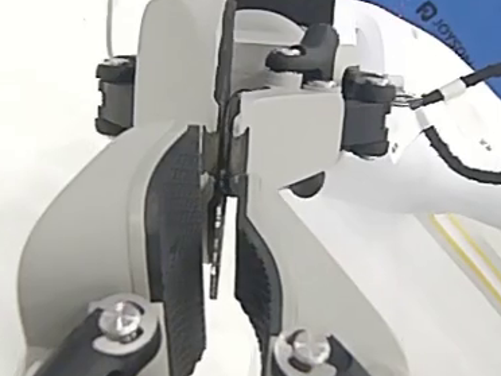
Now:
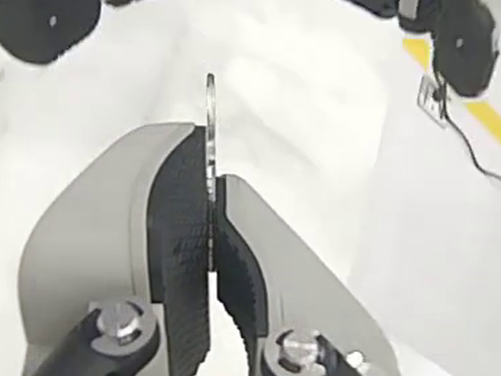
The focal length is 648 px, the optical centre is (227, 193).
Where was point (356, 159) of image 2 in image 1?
out of view
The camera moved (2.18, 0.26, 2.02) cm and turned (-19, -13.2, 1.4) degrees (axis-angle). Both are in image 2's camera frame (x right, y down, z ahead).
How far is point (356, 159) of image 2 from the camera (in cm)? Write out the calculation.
In image 1: out of view, so can't triangulate
Estimated depth ≈ 48.6 cm
